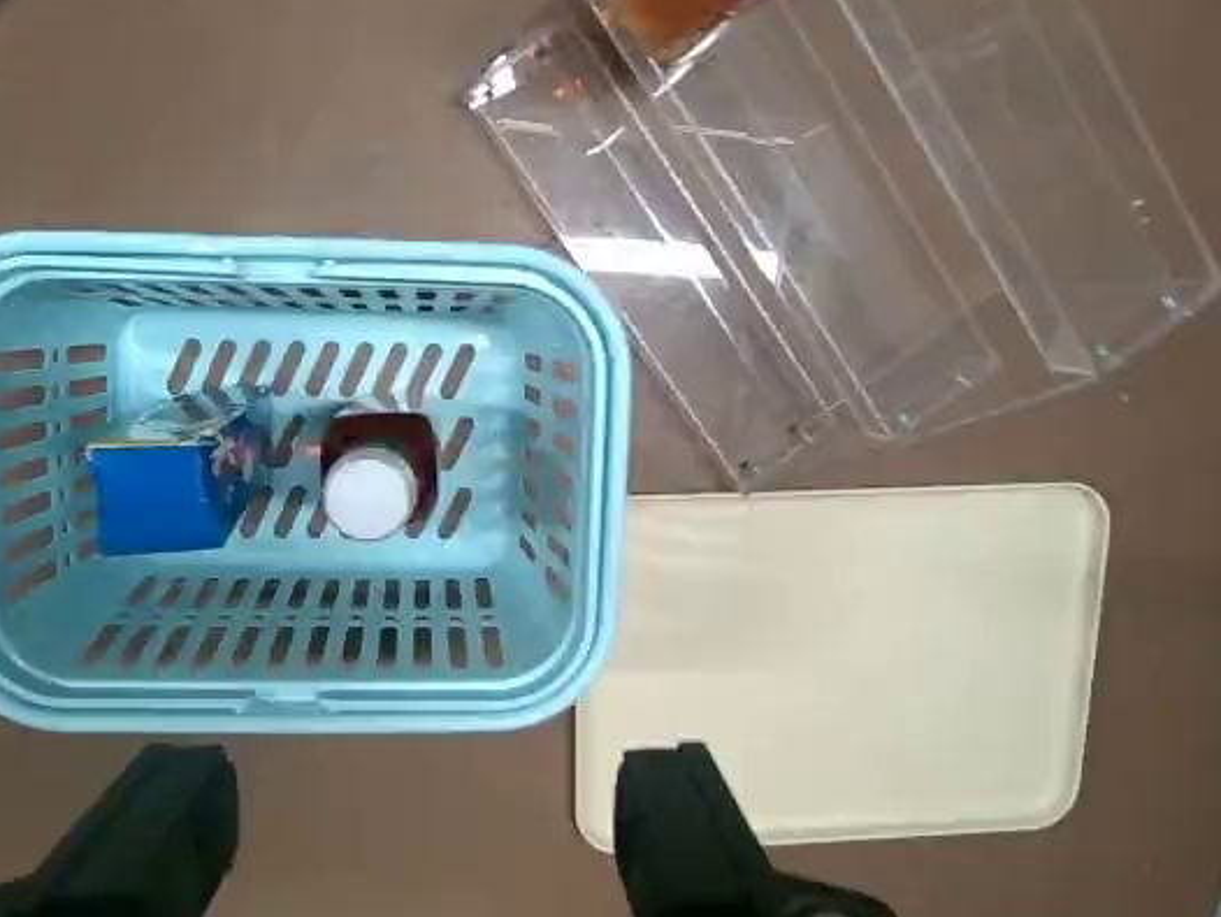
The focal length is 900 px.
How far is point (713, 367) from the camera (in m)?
0.597
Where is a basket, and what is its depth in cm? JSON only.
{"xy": [465, 623], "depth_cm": 52.1}
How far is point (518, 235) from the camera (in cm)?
57.4
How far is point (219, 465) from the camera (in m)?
0.423
